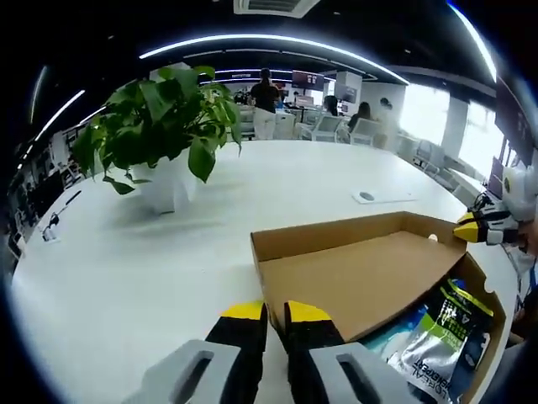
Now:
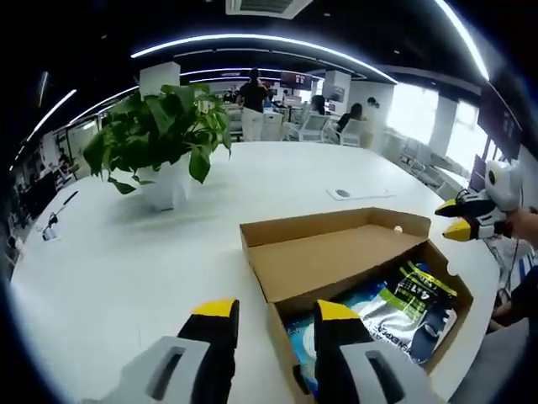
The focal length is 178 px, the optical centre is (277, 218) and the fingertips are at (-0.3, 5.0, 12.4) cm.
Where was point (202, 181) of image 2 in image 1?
[205, 179]
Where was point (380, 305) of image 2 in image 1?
[423, 337]
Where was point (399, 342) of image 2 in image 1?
[439, 378]
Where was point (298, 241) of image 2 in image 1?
[322, 253]
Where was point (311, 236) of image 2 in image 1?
[337, 246]
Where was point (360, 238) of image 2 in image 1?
[393, 249]
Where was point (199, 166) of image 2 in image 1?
[201, 160]
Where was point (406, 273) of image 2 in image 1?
[446, 293]
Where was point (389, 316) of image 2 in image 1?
[430, 348]
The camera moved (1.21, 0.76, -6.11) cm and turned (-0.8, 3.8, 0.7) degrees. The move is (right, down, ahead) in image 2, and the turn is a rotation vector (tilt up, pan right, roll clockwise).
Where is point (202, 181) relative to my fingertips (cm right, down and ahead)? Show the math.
In image 1: (205, 179)
Lens distortion: too large to triangulate
Depth by eye: about 31.1 cm
Right of the camera: about -14.3 cm
Down from the camera: about -7.1 cm
From the fingertips = (right, down, depth) - fingertips = (-14.3, -7.1, 31.1) - (-0.3, 5.0, 12.4) = (-14.0, -12.1, 18.7) cm
If I closed now, would that point be between the fingertips? no
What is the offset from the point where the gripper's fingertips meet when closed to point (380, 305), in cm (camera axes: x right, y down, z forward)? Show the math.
In image 1: (423, 337)
Lens distortion: too large to triangulate
Depth by eye: about 17.8 cm
Right of the camera: about 13.1 cm
Down from the camera: about 11.1 cm
From the fingertips = (right, down, depth) - fingertips = (13.1, 11.1, 17.8) - (-0.3, 5.0, 12.4) = (13.4, 6.1, 5.4) cm
If I closed now, would that point be between the fingertips? no
